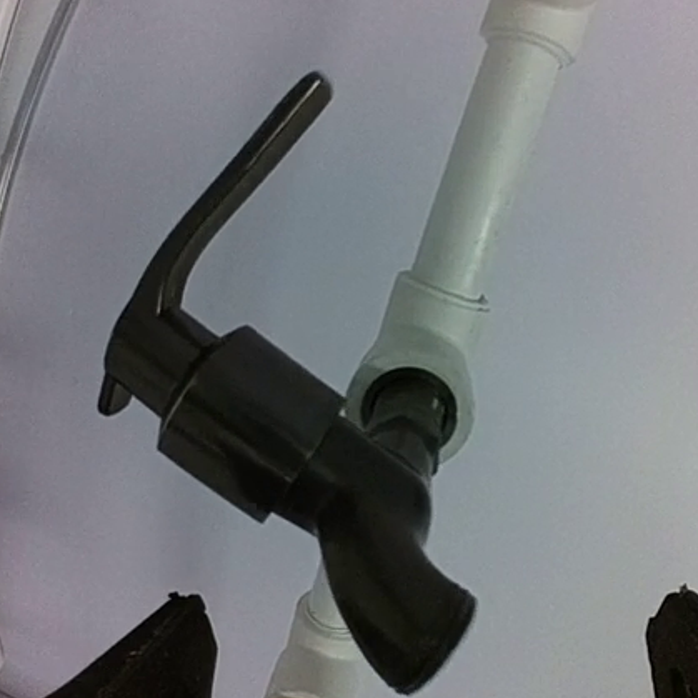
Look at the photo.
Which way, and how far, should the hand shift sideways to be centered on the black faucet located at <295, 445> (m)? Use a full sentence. Compared with the fingertips, the black faucet located at <295, 445> sits off to the side by 0.024 meters left.
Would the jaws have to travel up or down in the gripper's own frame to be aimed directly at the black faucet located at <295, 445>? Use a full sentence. In the gripper's frame, pointing straight at the black faucet located at <295, 445> requires the gripper to move up.
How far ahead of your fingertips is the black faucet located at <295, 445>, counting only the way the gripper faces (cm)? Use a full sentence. In the gripper's forward direction, the gap from the tips to the black faucet located at <295, 445> measures 1.2 centimeters.
